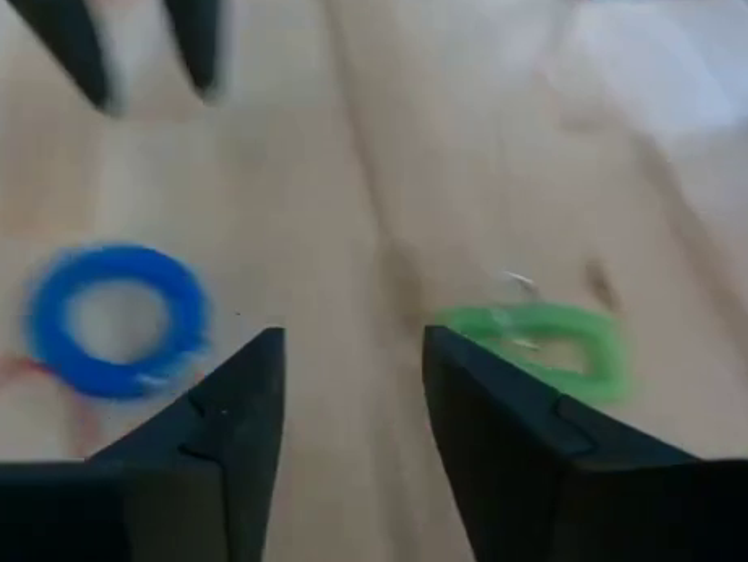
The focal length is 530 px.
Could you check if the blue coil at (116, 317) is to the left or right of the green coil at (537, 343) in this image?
left
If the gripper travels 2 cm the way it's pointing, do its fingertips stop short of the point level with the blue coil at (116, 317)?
Yes.
